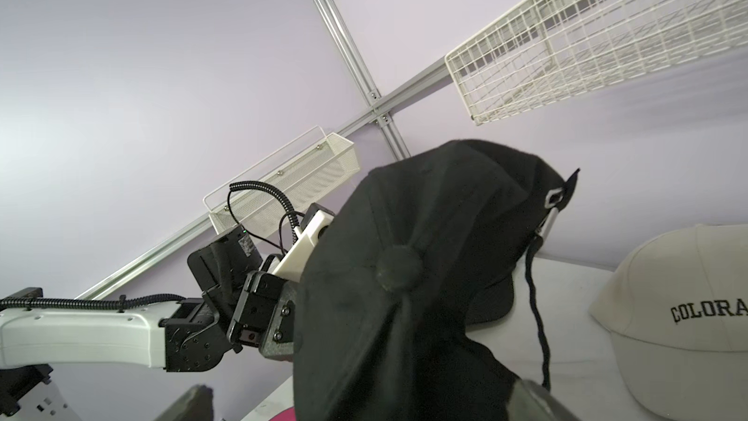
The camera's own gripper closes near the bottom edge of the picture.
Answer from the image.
Q1. How far are the fingers' ends from the cap at x=704, y=306 in millimetres? Number only.
A1. 423

